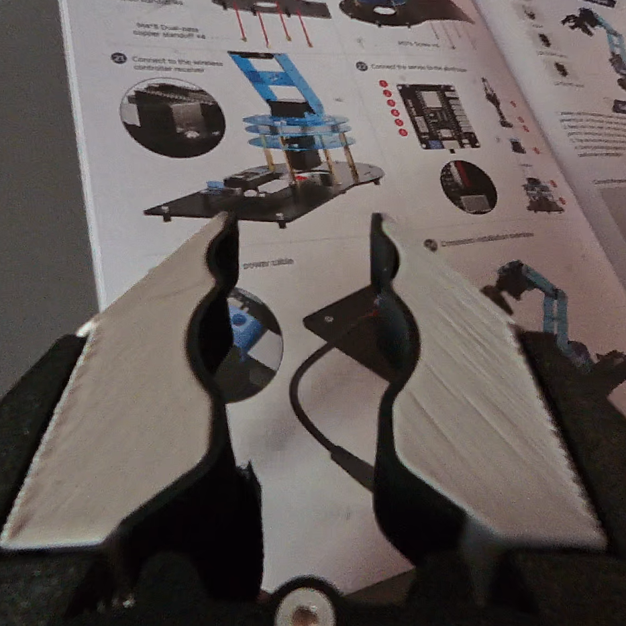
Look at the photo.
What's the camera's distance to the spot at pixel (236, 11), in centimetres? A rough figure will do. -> That's 21 centimetres.
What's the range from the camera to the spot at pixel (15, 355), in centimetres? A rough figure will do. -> About 14 centimetres from the camera.
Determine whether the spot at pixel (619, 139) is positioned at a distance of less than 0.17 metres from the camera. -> No
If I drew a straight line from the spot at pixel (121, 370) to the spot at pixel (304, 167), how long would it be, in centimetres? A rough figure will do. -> Around 12 centimetres.
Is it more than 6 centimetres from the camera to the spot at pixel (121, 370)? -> Yes
